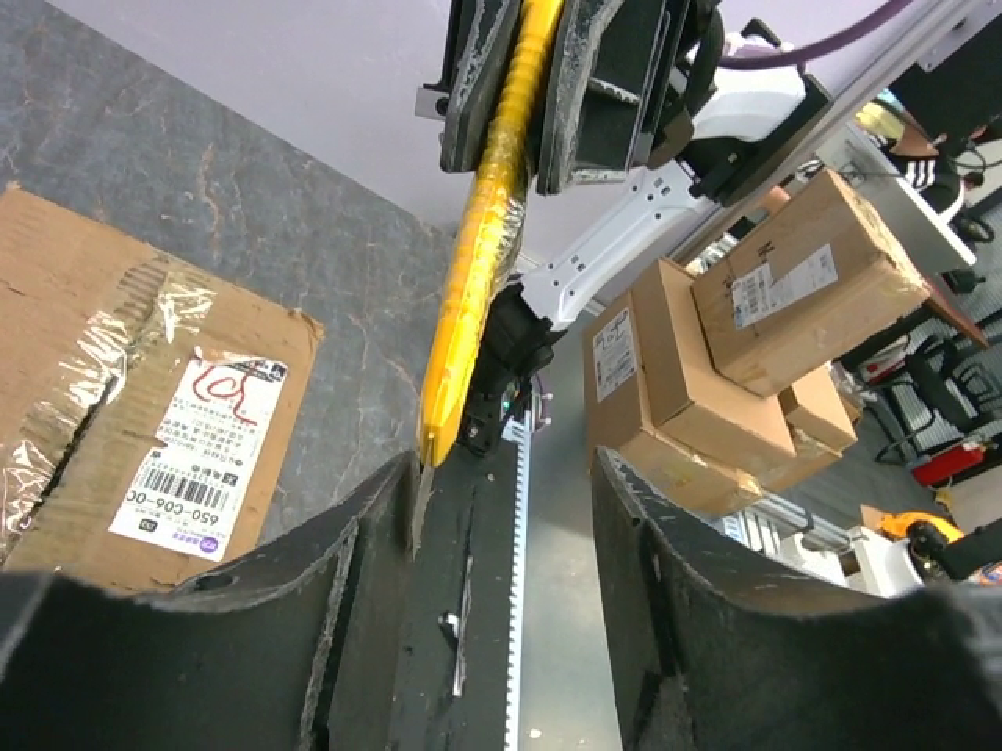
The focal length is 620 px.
The label near x=182, y=501 measures 4.9 cm across.
In camera coordinates, the box near x=154, y=379 has a depth of 32.3 cm.
